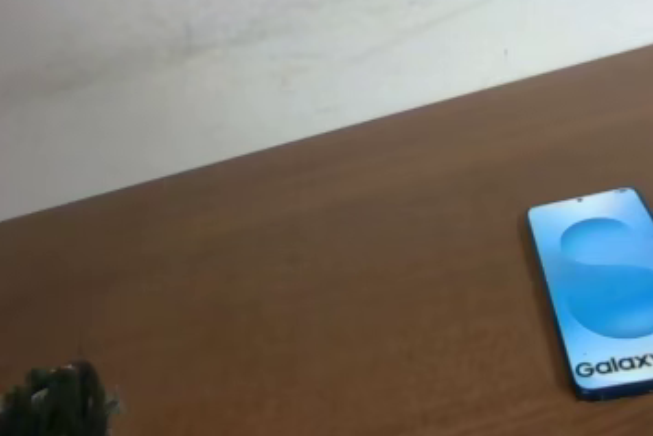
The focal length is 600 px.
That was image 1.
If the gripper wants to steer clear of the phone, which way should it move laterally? Left
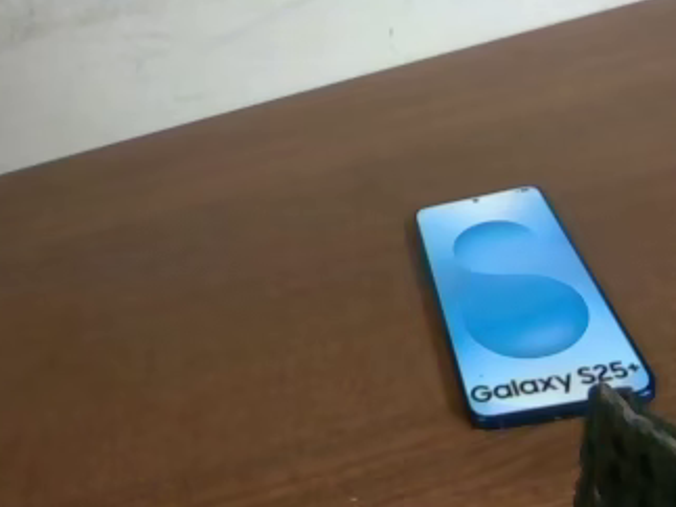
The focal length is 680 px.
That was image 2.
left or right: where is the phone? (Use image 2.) Right
